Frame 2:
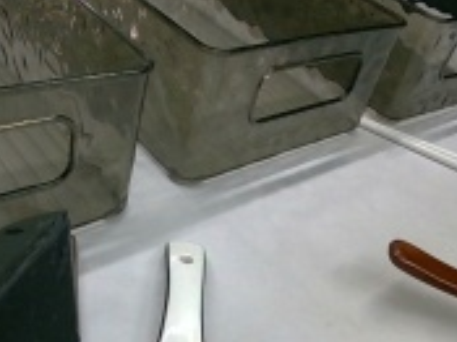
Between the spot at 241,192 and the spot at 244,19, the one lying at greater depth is the spot at 244,19.
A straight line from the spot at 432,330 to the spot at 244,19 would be 0.290 metres long.
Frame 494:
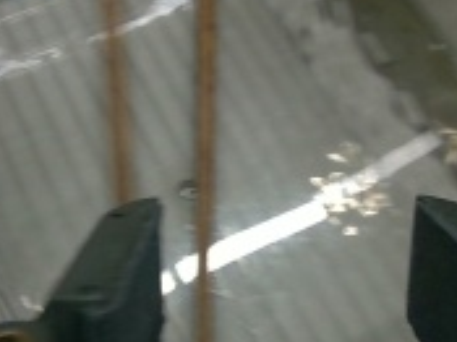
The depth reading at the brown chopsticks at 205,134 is 0.226 metres.
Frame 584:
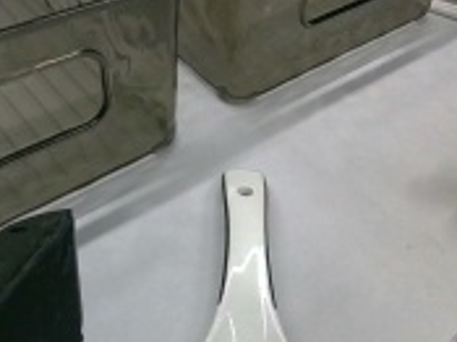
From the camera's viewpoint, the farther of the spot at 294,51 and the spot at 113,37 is the spot at 294,51.
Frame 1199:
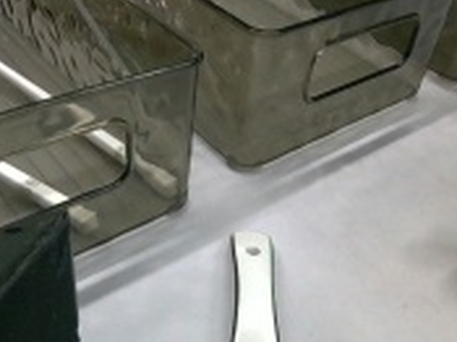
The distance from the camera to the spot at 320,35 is 0.253 metres.
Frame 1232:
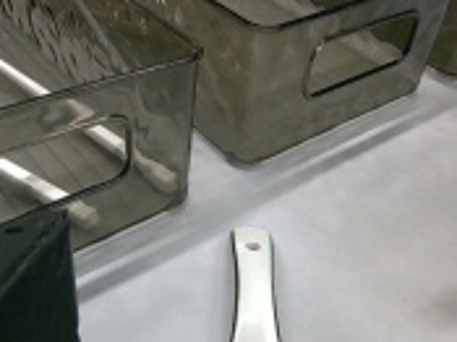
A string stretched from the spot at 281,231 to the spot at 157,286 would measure 0.062 metres.
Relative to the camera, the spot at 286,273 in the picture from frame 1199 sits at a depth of 0.236 metres.
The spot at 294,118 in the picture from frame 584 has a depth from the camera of 0.261 metres.
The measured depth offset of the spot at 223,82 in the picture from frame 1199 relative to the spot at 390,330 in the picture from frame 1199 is 0.045 metres.
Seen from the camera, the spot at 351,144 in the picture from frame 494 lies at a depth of 0.236 metres.
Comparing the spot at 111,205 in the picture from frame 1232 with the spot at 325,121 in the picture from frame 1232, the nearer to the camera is the spot at 111,205 in the picture from frame 1232.
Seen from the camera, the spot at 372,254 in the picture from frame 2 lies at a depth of 0.280 metres.
